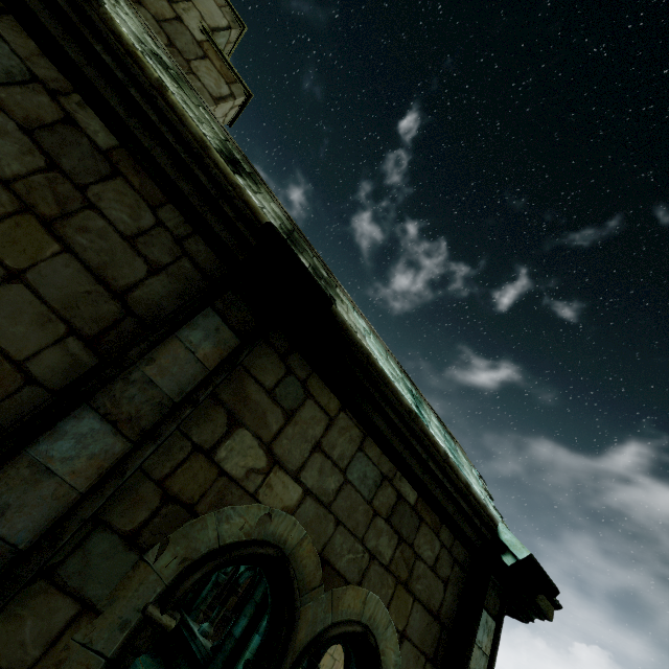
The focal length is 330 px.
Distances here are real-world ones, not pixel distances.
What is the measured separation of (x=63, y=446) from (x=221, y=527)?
1053mm

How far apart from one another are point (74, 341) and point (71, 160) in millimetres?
1136

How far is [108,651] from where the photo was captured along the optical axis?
1723 millimetres

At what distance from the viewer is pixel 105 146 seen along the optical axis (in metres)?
2.21

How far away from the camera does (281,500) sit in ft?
8.09

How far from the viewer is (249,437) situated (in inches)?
94.7

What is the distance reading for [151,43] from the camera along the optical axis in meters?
3.71

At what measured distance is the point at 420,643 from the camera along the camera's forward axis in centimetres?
299

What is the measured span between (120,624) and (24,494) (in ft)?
2.88

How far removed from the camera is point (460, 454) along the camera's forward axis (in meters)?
5.70

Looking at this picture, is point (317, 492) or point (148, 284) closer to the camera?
point (148, 284)

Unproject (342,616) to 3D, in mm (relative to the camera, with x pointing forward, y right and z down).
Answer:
(2566, 60, 2161)

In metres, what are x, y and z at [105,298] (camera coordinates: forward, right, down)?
(2.03, -1.39, -0.22)

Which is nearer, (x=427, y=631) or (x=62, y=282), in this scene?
(x=62, y=282)

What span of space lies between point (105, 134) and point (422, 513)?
161 inches

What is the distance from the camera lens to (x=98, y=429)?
5.81 ft

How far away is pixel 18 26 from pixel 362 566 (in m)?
4.43

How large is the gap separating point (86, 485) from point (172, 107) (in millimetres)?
2393

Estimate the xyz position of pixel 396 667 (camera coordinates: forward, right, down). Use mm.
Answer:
(2775, 516, 2762)

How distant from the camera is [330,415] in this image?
2.89 metres

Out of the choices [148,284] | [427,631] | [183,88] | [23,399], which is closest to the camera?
[23,399]

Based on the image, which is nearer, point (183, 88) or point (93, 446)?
point (93, 446)

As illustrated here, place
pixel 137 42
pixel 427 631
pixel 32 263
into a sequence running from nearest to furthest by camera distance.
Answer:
pixel 32 263 < pixel 427 631 < pixel 137 42
